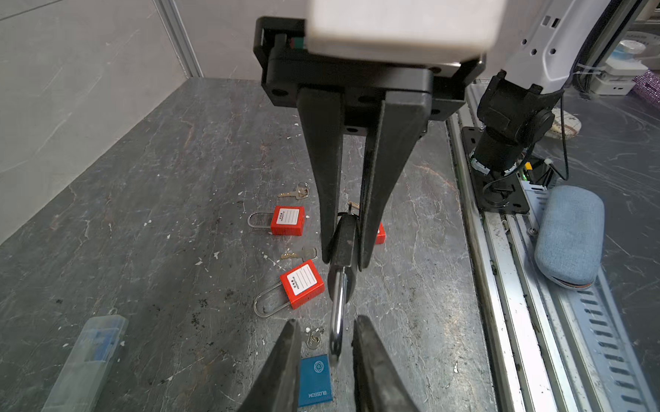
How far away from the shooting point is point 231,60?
0.724 metres

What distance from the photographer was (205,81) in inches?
27.63

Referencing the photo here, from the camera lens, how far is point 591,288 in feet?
1.033

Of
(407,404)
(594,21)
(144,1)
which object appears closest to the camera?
(407,404)

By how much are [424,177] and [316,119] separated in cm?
38.1

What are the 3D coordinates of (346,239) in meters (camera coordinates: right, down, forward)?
(0.008, 0.014, 0.117)

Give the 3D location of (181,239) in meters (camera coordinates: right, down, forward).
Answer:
(-0.228, 0.047, 0.383)

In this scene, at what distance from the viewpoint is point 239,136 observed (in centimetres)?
53.6

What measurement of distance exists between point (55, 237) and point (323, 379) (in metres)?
0.463

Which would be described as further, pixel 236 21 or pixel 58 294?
pixel 236 21

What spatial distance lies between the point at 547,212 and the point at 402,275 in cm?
22.2

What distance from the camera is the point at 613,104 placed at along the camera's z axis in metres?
0.541

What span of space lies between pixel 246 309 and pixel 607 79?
843mm

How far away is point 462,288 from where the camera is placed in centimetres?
32.4

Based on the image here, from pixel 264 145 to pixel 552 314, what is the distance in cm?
50.8

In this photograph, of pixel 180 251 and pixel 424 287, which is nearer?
pixel 424 287

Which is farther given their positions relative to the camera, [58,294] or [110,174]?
[110,174]

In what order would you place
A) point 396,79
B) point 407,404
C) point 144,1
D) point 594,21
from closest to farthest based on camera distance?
1. point 407,404
2. point 396,79
3. point 594,21
4. point 144,1

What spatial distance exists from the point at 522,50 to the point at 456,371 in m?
0.363

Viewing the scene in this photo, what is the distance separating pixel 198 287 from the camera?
1.103ft

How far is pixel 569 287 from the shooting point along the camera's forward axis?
30.1 cm

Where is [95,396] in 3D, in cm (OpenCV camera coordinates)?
(-24.2, 18.4, 26.5)

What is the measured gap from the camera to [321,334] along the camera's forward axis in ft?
0.971
